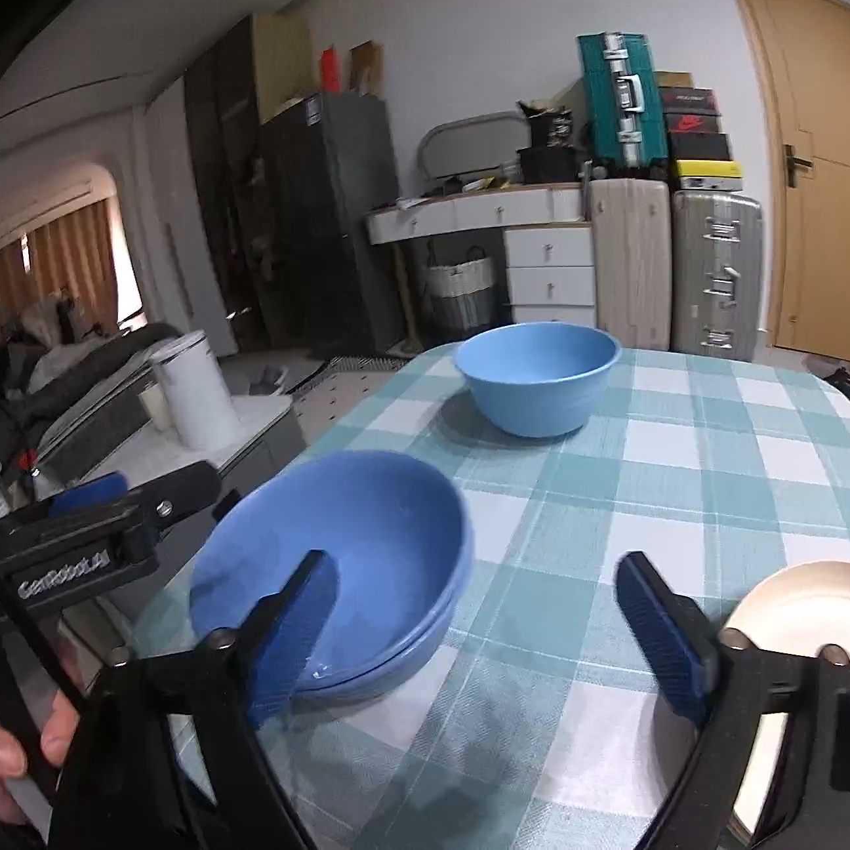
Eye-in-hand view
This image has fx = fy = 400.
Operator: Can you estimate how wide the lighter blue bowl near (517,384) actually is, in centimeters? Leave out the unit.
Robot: 12.2
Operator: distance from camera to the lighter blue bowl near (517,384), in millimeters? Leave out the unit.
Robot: 321
